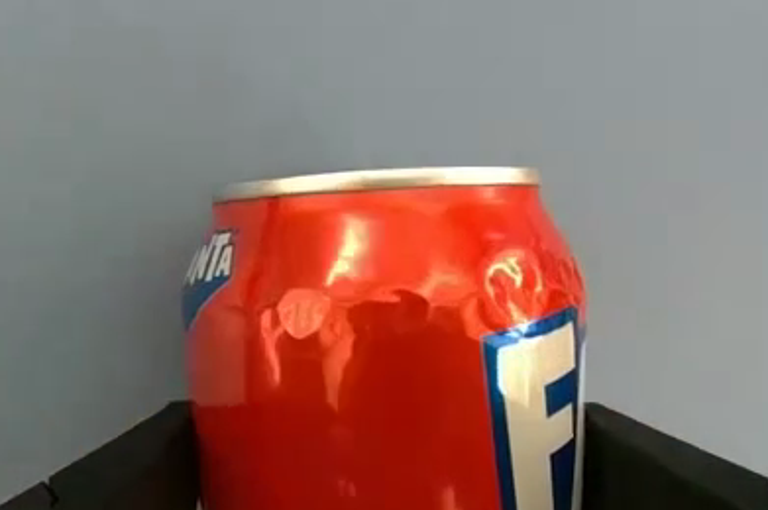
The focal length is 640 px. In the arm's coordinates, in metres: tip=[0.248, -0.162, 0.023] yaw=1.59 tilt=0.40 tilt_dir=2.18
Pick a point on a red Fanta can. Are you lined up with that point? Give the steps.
Red Fanta can: pixel (380, 424)
Going straight down, the gripper lands at: (386, 433)
Gap right in the image ≈ -0.012 m
Gap up in the image ≈ 0.009 m
Image right, in the arm's axes = (cos(yaw), sin(yaw)) = (cos(1.59), sin(1.59)) = (-0.019, 1.000)
Image up, in the arm's axes = (-sin(yaw), cos(yaw)) = (-1.000, -0.019)
Move = gap right · image right + gap up · image up = -0.012 · (-0.019, 1.000) + 0.009 · (-1.000, -0.019) = (-0.009, -0.012) m
Target = tip + move = (0.248, -0.162) + (-0.009, -0.012) = (0.239, -0.174) m
Distance to move = √((-0.009)² + (-0.012)²) = 0.015 m
Lined up (within 0.02 m)? 0.015 < 0.02, so yes
